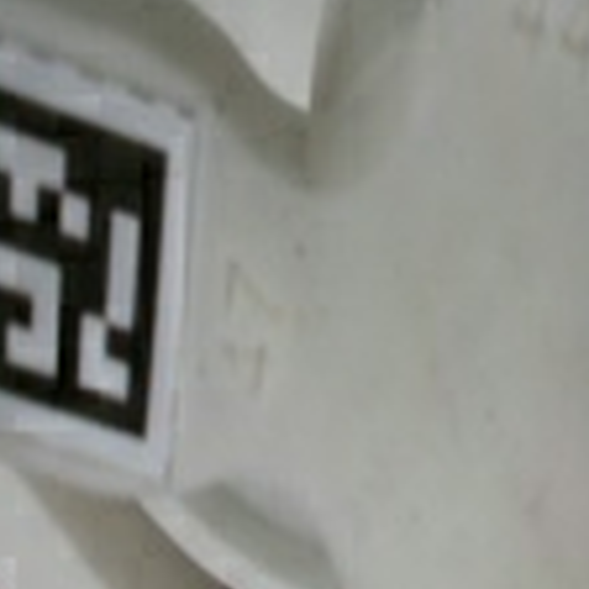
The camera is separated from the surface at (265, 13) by 19.2 centimeters.
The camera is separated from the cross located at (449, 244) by 8.4 centimeters.
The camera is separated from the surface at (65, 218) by 8.6 centimeters.
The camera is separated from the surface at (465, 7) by 7.7 centimeters.
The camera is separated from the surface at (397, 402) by 8.9 centimeters.
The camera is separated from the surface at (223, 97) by 8.3 centimeters.
